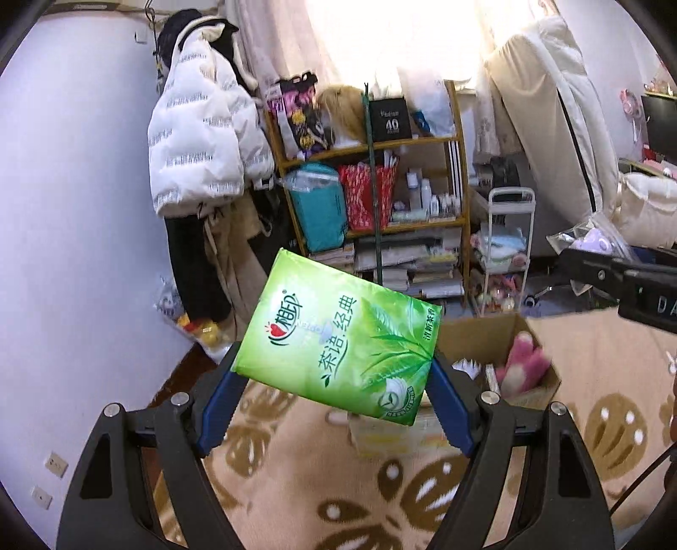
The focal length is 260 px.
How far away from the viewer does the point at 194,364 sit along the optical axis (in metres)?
1.103

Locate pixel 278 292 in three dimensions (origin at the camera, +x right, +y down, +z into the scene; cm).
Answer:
(-2.1, 0.6, 9.5)

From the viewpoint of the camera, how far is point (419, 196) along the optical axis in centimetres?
100.0

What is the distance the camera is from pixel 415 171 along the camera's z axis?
99.9 centimetres

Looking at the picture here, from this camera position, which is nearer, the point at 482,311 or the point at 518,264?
the point at 518,264

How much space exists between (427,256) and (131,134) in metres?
1.419

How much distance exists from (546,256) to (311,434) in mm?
1540

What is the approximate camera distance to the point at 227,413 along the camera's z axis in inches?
3.06

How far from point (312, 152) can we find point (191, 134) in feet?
1.497

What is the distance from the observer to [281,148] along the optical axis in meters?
0.882

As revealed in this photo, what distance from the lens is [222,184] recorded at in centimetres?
64.9

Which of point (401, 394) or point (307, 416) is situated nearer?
point (401, 394)

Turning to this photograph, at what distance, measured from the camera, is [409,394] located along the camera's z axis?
0.293 ft

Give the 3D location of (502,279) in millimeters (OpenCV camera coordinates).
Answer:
(827, 21, 1096)

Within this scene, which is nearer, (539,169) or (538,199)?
(539,169)

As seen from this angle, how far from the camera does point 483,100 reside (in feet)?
2.541

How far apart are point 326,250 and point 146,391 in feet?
3.295

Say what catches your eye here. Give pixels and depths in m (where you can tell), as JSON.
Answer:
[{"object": "cardboard box", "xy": [486, 334], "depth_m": 0.329}, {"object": "carpet", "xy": [592, 367]}, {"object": "tissue pack", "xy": [340, 339], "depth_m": 0.093}]
